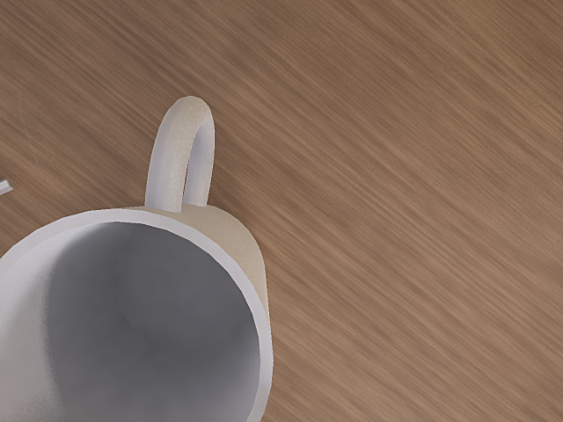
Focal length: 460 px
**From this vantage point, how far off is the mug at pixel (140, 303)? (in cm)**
Estimated at 21.3 cm.

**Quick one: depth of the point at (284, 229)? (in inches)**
The camera is 8.6 in from the point at (284, 229).

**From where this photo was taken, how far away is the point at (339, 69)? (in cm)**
Depth: 21.8 cm.

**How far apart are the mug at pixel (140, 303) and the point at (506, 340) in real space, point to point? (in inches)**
Approximately 7.0 in.

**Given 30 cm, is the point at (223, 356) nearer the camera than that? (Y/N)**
Y

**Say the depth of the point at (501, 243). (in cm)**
22.5 cm.

